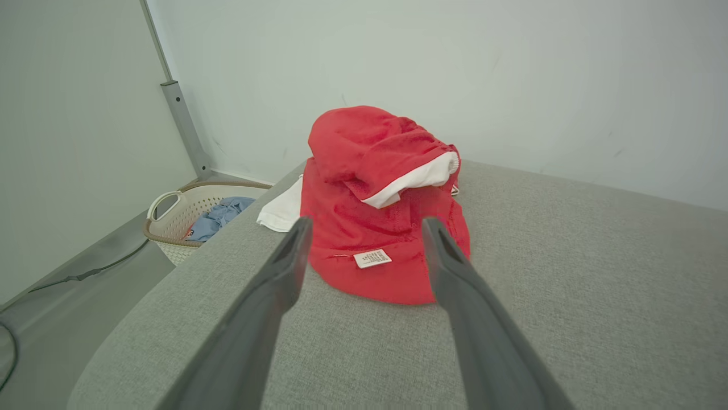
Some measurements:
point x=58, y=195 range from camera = 56.2cm
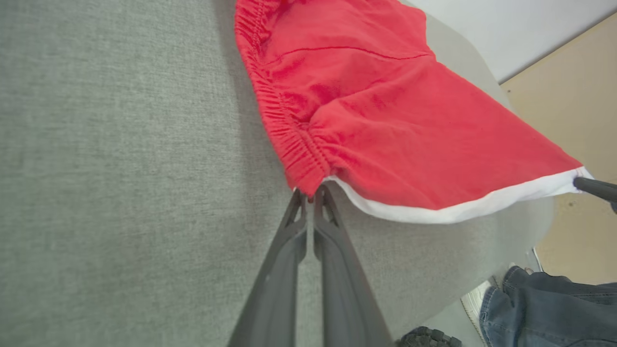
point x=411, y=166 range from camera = 17.4cm
